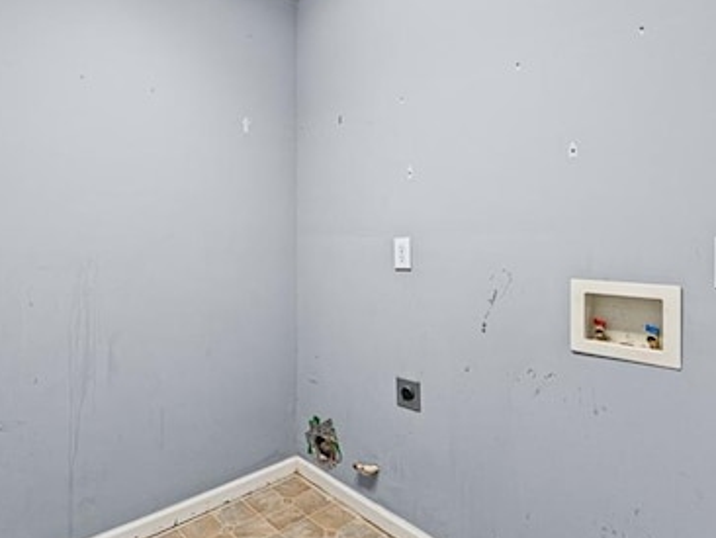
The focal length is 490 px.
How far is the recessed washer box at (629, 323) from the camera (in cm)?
122.3
